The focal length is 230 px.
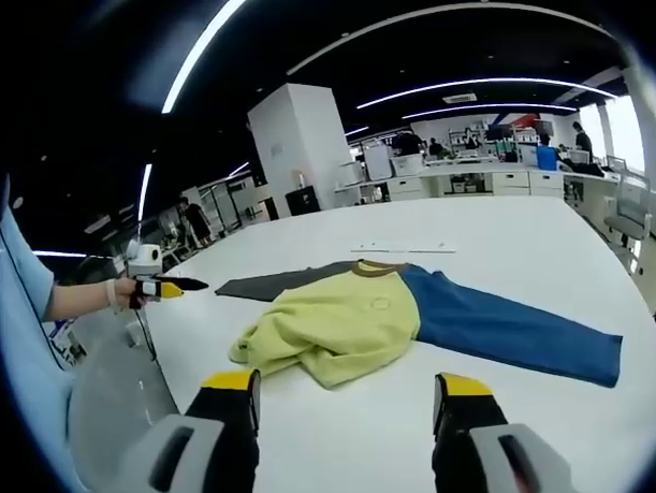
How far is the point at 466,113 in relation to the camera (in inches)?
180.26

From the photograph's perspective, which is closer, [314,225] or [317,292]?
[317,292]

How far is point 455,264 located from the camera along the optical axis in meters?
0.407

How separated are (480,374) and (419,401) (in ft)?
0.253

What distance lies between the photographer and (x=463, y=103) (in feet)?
14.501

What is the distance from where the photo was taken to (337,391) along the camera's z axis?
0.228m

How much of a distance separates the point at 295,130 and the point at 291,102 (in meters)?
0.434

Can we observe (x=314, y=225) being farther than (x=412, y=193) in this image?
No

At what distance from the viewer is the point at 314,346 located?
28.3 centimetres

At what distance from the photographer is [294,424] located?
0.638 feet

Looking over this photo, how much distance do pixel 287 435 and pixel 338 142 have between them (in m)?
3.593

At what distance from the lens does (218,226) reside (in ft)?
19.422

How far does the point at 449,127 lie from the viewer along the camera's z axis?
501.7cm

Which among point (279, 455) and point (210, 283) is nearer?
point (279, 455)

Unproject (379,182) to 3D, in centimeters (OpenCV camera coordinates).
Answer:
(57.3, -74.0, 245.7)

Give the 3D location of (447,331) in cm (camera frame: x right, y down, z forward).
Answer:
(15.7, 11.0, 25.5)

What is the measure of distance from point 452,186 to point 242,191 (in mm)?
5452

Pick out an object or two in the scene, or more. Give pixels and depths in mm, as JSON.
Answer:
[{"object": "table", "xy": [505, 240], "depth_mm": 429}, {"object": "blue sleeve", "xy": [515, 331], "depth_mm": 202}, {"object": "shirt", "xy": [337, 324], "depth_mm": 337}, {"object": "strip", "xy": [402, 250], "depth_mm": 544}, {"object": "dark sleeve", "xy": [274, 281], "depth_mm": 593}]
